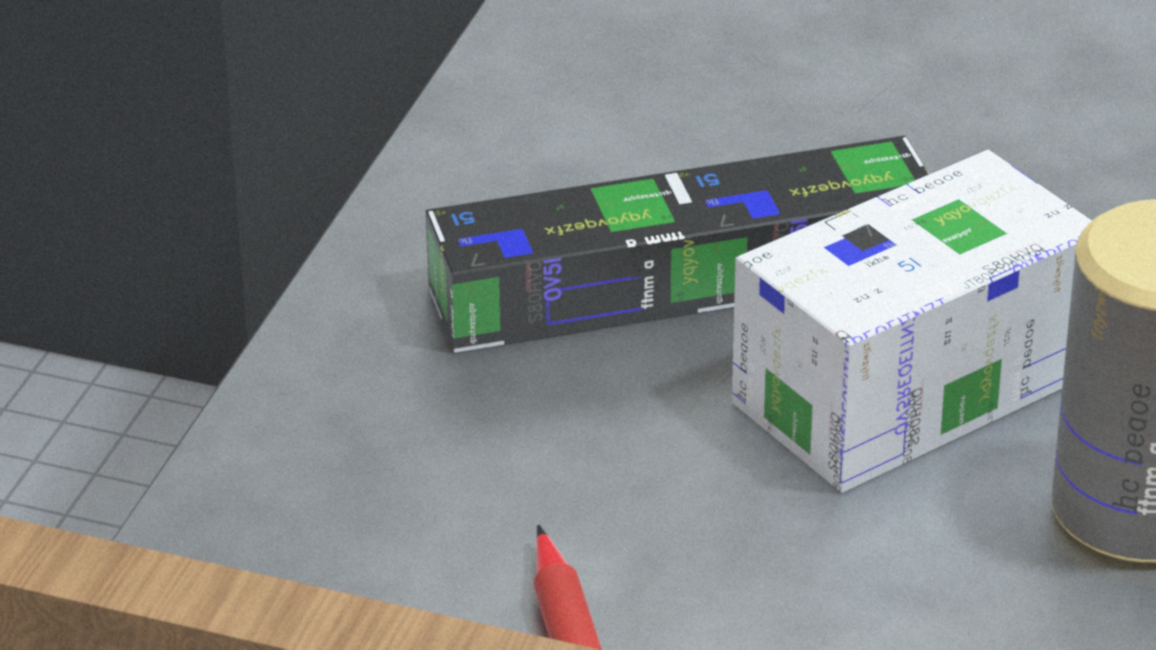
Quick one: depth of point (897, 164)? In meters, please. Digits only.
1.4

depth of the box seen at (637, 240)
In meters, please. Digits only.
1.4

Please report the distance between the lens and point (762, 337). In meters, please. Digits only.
1.3

